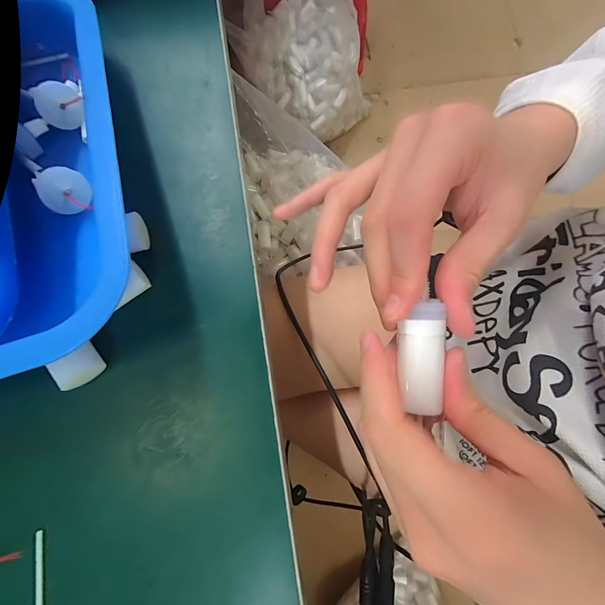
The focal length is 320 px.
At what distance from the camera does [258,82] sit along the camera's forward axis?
76.1 centimetres

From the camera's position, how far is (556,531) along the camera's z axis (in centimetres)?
10.0

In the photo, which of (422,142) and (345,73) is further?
(345,73)

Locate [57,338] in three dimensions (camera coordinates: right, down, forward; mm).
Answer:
(-90, 13, 118)

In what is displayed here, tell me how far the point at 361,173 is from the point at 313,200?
0.106 ft

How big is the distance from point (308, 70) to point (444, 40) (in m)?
0.723

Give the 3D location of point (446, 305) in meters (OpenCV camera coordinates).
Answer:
(0.060, 0.001, 0.135)

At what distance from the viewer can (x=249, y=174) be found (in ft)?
1.892

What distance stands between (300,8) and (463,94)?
56.2 centimetres

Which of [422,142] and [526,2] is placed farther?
[526,2]

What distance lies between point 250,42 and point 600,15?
4.393ft

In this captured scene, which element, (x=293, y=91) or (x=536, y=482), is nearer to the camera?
(x=536, y=482)

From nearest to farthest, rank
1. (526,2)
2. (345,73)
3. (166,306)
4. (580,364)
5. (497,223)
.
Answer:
1. (497,223)
2. (166,306)
3. (580,364)
4. (345,73)
5. (526,2)

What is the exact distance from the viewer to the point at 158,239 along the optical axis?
18.7cm

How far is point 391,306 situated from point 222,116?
0.512 ft

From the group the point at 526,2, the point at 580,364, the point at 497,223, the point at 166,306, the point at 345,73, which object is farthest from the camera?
the point at 526,2

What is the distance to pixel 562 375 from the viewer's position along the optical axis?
0.813ft

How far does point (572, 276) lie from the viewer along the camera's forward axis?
0.272m

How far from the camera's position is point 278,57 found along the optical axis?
29.28 inches

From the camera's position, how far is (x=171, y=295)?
0.615 feet

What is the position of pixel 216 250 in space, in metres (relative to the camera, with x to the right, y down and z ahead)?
(-0.054, -0.033, 0.203)

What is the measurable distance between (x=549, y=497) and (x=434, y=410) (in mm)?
44

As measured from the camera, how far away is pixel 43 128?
0.552 feet
